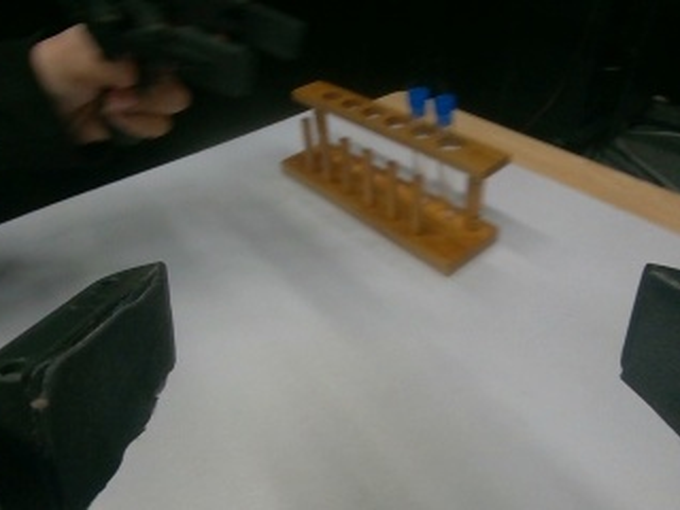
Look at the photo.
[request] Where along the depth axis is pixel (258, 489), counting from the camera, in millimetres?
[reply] 260 mm
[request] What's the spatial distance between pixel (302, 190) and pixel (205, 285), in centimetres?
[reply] 15.6 cm
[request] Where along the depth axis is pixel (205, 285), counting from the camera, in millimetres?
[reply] 390 mm
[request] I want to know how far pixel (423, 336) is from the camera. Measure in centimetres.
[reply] 33.2 cm
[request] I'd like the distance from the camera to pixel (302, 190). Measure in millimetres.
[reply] 490 mm
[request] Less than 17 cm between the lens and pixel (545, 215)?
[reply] no
